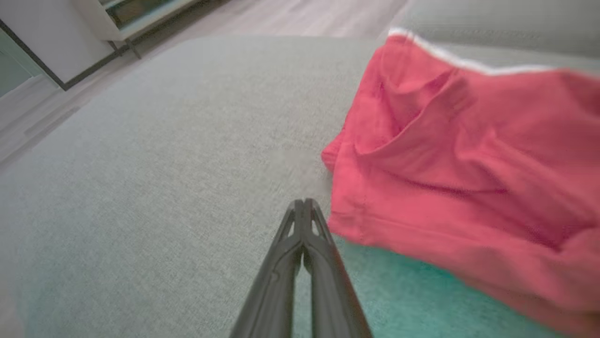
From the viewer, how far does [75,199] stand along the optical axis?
9.04 inches

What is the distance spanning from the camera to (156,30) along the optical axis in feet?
6.210

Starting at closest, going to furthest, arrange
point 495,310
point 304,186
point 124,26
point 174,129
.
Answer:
point 495,310 → point 304,186 → point 174,129 → point 124,26

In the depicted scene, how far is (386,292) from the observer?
11.5 centimetres

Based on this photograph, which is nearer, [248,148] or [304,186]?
[304,186]

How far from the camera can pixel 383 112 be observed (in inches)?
4.91

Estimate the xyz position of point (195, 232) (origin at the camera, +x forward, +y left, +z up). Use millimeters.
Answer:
(165, 75, -32)

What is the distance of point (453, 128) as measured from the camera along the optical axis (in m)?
0.106

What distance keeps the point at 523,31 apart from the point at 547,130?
13.89 inches

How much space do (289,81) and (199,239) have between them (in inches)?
7.14

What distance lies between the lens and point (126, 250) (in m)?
0.176

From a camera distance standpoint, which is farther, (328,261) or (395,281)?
(395,281)

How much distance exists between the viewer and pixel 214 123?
23.2 centimetres

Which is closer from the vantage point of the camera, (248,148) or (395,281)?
(395,281)

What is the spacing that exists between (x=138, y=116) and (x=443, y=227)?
345 mm

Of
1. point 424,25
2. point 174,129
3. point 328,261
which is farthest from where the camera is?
point 424,25

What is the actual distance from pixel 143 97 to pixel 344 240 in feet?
1.134

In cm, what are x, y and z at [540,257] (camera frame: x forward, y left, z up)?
(7.7, -8.4, -2.5)

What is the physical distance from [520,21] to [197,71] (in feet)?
1.544

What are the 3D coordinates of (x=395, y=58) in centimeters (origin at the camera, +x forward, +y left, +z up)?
(14.4, -6.0, 8.1)

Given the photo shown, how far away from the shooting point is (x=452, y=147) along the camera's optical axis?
0.349ft

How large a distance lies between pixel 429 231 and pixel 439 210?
1.2cm

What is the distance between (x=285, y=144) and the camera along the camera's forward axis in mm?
189
